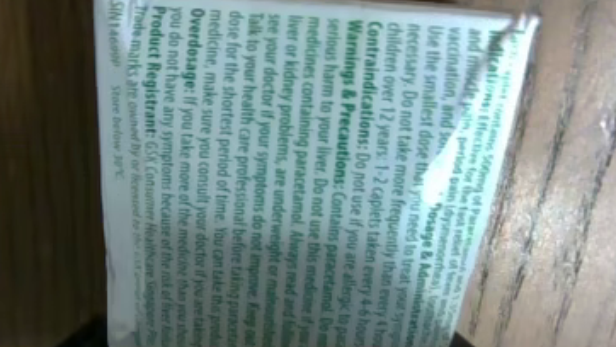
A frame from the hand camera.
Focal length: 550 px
From this vantage point, how far off is pixel <601, 252>? Measure in centimeters. -> ~10.0 cm.
Camera distance of pixel <87, 147>? Measure in centimeters. -> ~9.1 cm.
how far away is pixel <24, 261> from the camera in this shot
Measure in centimeters. -> ~9.8 cm.
Which has the lower depth value, pixel <16, 324> or the white packet located at <305, 230>? -> The white packet located at <305, 230>.
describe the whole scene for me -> A pale packet covered in small printed medicine text with green bold headings fills most of the view, with the writing running sideways. Behind it is a wood-look surface, lighter with dark grain on the right and dark brown on the left. There are some dark shapes along the bottom edge.
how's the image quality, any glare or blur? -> Slightly soft, with bright glare spots on the shiny surface
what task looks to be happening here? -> The camera seems to be getting a close-up of a medicine packet, maybe to pick it up or inspect its label.
